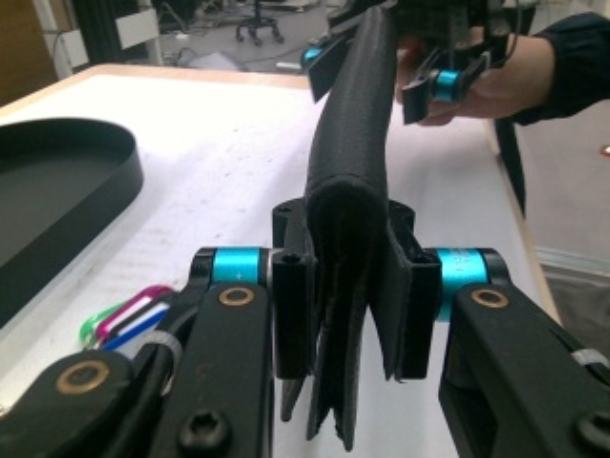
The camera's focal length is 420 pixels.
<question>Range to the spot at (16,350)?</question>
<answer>8.0 in</answer>
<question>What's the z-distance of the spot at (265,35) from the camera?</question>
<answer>140.6 in</answer>
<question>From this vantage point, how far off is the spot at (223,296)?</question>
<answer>2.9 in</answer>
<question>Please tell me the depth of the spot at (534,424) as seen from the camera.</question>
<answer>1.9 in</answer>
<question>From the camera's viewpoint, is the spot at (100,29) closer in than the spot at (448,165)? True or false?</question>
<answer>false</answer>
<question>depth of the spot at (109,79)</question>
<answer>21.8 in</answer>
